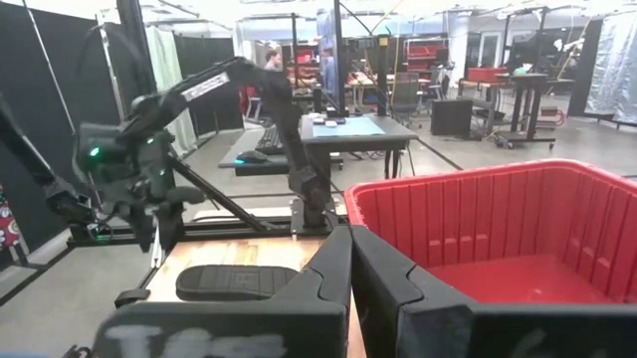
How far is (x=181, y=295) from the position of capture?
55.0 cm

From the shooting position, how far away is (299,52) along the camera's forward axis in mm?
4810

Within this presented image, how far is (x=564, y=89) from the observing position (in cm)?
503.5

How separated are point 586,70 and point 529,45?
42.99 inches

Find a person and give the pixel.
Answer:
(271,62)

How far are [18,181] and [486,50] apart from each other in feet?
18.514

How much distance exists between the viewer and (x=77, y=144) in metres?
0.519

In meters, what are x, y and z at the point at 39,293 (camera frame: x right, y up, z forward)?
(-1.661, -0.666, 1.898)

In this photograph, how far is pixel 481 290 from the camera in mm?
590

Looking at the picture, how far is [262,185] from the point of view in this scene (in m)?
3.401

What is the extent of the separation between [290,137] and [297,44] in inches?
173.06

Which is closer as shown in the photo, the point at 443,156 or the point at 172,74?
the point at 443,156

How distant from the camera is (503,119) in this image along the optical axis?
4.732 m

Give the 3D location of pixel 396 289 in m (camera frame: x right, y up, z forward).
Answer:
(0.015, -0.021, 0.064)

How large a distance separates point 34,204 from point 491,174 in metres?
2.997

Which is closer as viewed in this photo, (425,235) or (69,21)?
(425,235)

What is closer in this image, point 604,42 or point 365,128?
point 365,128

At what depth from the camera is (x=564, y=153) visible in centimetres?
368.0
